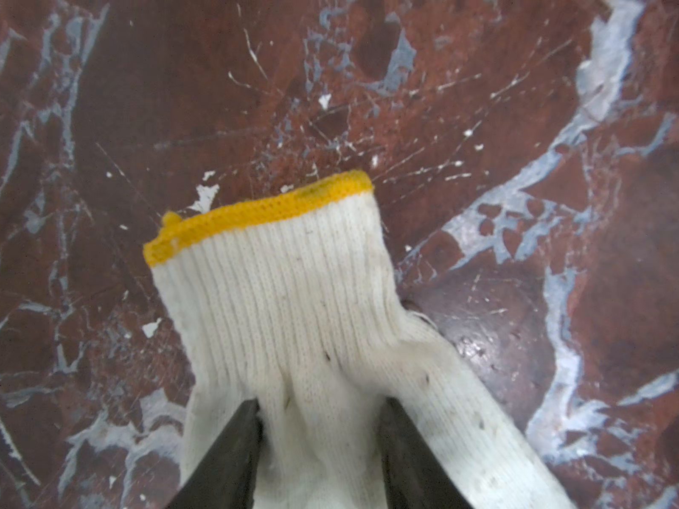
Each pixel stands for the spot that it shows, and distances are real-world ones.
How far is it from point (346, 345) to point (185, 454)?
0.225 feet

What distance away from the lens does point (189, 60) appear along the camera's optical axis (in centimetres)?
9.5

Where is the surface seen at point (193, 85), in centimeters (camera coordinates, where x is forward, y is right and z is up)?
(9.5, -5.1, 5.5)

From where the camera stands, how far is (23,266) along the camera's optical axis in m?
0.10

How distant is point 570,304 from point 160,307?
0.455ft

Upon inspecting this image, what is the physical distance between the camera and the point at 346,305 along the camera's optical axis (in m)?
0.09

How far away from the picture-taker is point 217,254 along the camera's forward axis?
90mm

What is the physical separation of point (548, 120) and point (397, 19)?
55 mm

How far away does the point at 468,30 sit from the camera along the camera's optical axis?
0.09m

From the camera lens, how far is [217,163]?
0.317 ft

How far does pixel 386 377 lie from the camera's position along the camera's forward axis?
92 millimetres

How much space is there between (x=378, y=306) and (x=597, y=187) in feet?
0.24

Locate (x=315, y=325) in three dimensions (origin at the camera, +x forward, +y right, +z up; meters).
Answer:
(0.093, -0.008, -0.022)

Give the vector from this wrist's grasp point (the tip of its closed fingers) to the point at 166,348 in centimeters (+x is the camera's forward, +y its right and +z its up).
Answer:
(0.6, -5.7, 1.7)

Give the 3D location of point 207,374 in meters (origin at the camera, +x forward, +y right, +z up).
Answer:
(0.094, -0.045, -0.038)

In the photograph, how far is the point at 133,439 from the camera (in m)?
0.10

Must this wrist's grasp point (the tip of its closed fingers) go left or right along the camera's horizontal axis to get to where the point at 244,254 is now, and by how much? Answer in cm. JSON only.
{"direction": "left", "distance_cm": 2.4}

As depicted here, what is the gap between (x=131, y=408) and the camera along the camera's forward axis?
103mm

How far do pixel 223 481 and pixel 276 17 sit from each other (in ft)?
0.41

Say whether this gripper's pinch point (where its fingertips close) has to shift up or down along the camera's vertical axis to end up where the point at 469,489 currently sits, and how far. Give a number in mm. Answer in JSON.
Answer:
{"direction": "down", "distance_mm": 18}

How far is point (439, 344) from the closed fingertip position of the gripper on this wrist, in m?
0.04

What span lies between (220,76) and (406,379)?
0.11 meters
